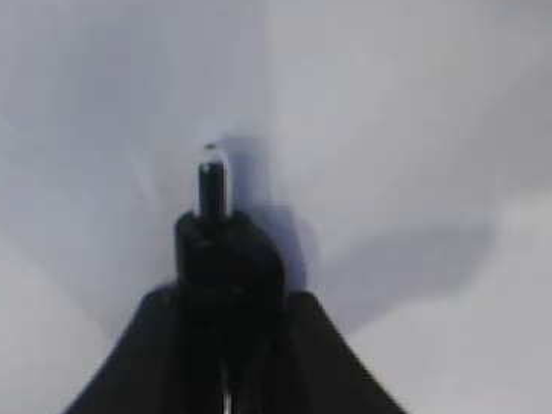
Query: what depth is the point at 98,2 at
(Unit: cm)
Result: 9.7 cm
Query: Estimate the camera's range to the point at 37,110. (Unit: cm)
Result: 10.2 cm
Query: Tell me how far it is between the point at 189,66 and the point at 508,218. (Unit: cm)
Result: 5.4 cm
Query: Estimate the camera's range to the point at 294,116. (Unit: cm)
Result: 10.6 cm
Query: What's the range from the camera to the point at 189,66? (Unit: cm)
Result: 10.2 cm
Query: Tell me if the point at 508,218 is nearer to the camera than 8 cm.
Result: no
